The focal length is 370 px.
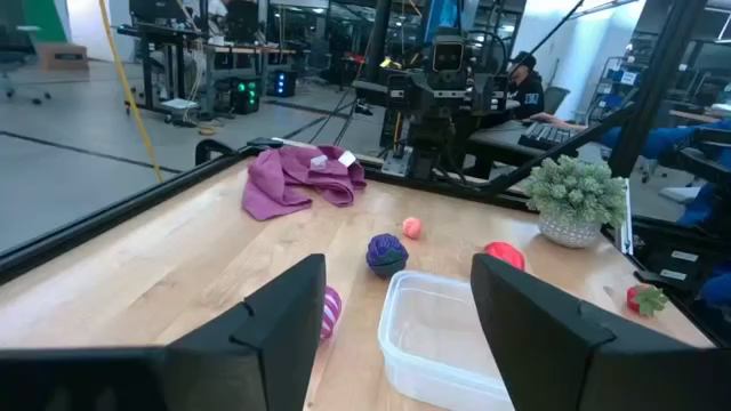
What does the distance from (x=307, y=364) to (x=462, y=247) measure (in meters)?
0.490

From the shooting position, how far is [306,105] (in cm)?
462.5

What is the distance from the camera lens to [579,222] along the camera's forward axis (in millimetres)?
571

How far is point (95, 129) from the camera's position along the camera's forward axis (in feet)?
9.750

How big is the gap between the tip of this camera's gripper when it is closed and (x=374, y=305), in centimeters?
29.4

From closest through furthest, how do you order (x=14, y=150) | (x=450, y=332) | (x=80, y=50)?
(x=450, y=332)
(x=14, y=150)
(x=80, y=50)

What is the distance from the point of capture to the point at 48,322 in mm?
301

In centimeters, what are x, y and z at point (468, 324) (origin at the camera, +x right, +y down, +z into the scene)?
(10.2, 11.7, 37.3)

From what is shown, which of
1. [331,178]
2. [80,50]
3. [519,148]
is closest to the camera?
[331,178]

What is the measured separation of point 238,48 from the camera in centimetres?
380.2

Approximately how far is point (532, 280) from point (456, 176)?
0.718 m

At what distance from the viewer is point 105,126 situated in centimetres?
310.5

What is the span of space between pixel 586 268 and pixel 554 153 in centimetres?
23.1

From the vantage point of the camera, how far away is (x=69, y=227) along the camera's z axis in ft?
1.293

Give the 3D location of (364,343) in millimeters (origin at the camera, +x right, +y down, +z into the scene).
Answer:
(-3, 122, 338)

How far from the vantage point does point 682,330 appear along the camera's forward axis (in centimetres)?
43.6

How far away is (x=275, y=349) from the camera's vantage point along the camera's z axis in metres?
0.065

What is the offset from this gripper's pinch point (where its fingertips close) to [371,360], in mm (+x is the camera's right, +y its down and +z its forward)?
(-7, 112, 210)

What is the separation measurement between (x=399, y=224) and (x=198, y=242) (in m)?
0.292

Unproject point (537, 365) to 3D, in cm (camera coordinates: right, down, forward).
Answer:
(3.4, 3.1, 7.3)

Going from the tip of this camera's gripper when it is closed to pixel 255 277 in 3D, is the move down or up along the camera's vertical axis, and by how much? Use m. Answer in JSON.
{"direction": "down", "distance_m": 0.056}

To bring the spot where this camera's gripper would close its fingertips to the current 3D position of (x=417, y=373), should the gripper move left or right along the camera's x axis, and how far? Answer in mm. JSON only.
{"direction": "right", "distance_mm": 26}

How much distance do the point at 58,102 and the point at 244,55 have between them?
6.026ft

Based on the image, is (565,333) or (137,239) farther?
(137,239)

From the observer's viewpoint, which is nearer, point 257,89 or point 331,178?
point 331,178

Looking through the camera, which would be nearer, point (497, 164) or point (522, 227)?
point (522, 227)

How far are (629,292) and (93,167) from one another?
2862 millimetres
